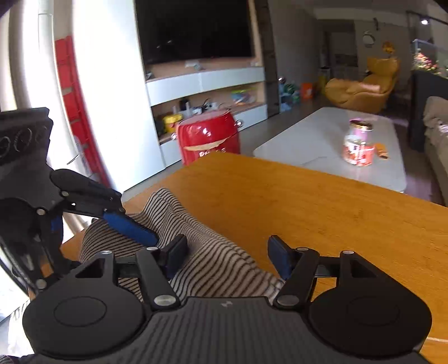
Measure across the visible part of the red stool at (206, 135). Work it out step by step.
True span ≈ 25.1 cm
Opposite edges: (177, 142), (237, 129)
Span in pixels = √((237 − 177)² + (142 − 129)²) = 61 px
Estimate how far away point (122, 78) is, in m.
1.28
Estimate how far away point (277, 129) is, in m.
2.42
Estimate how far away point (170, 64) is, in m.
1.67
